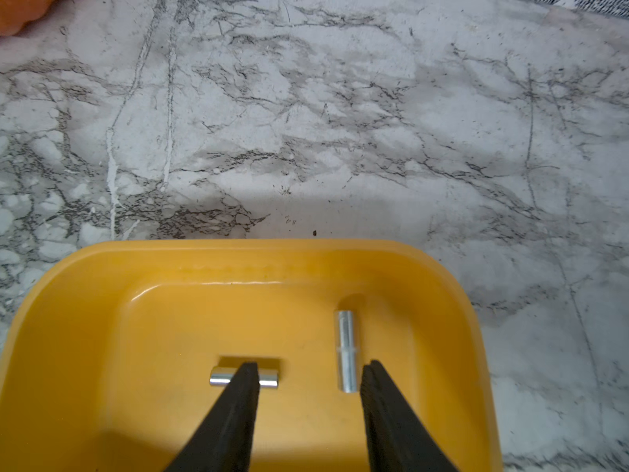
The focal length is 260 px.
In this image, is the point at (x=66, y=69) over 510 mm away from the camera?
No
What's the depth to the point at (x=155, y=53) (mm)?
256 mm
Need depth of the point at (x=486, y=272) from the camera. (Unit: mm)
207 mm
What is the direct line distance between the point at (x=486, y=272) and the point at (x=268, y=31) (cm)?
28.8 cm
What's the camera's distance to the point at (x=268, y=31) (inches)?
10.3 in
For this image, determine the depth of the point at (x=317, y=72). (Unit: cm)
25.1 cm
